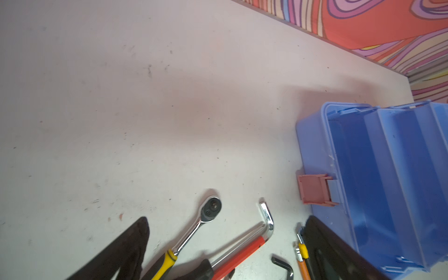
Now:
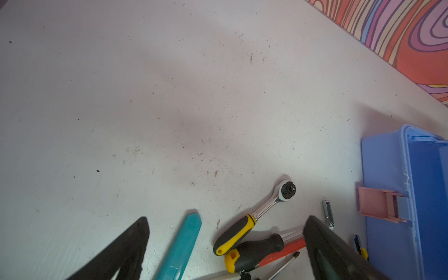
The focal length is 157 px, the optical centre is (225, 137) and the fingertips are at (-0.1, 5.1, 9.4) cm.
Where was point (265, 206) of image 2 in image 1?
[187, 234]
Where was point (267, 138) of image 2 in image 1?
[182, 156]
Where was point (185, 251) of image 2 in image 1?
out of view
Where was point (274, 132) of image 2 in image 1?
[191, 146]
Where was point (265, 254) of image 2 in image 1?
out of view
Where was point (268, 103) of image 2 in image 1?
[179, 116]
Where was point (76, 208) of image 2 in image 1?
out of view
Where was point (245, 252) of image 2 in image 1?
out of view
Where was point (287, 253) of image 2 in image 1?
[219, 278]
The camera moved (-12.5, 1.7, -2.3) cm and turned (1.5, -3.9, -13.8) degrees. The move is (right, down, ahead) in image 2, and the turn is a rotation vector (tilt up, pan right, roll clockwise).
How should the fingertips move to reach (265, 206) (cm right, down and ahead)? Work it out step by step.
Same point in image 1: (187, 234)
Lens distortion: small
Without the rotation = (187, 234) rotated by (-1.5, 3.9, 13.8) degrees = (175, 227)
Parallax in x = 175 - 265 = -90 px
Pixels from centre = 175 - 225 = -50 px
Depth = (focal length * move right - pixels from centre * move ahead) / parallax = (157 * (-12.5) - (-50) * (-2.3)) / (-90) = (-1962.5 - 115) / (-90) = -2077.5 / (-90) = 23.1 cm
Right of the camera ~ 5.8 cm
Down from the camera ~ 9.5 cm
From the fingertips = (right, down, depth) - fingertips = (5.8, 9.5, 23.1) - (-0.1, 5.1, 9.4) = (5.9, 4.4, 13.7) cm
If I closed now, would that point be between the fingertips? no
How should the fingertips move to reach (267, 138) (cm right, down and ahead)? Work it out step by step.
Same point in image 1: (182, 156)
Lens distortion: small
Without the rotation = (182, 156) rotated by (-1.5, 3.9, 13.8) degrees = (189, 150)
Parallax in x = 189 - 267 = -78 px
Pixels from centre = 189 - 225 = -36 px
Depth = (focal length * move right - pixels from centre * move ahead) / parallax = (157 * (-12.5) - (-36) * (-2.3)) / (-78) = (-1962.5 - 82.8) / (-78) = -2045.3 / (-78) = 26.2 cm
Right of the camera = (x - centre x) * depth / focal length = (267 - 225) * 26.2 / 157 = 7.0 cm
Down from the camera = (y - centre y) * depth / focal length = (138 - 137) * 26.2 / 157 = 0.2 cm
From the fingertips = (right, down, depth) - fingertips = (7.0, 0.2, 26.2) - (-0.1, 5.1, 9.4) = (7.1, -4.9, 16.8) cm
If I closed now, would that point be between the fingertips? no
